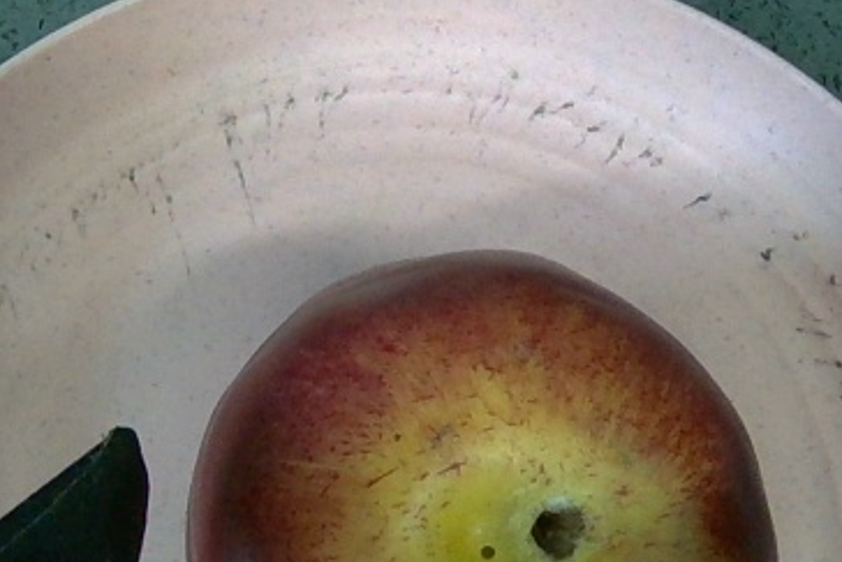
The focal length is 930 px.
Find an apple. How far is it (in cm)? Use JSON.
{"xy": [484, 537], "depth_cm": 9.8}
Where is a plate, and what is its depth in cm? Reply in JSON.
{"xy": [264, 128], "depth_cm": 19.8}
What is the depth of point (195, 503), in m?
0.114
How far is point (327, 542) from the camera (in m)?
0.096
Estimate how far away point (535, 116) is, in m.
0.203
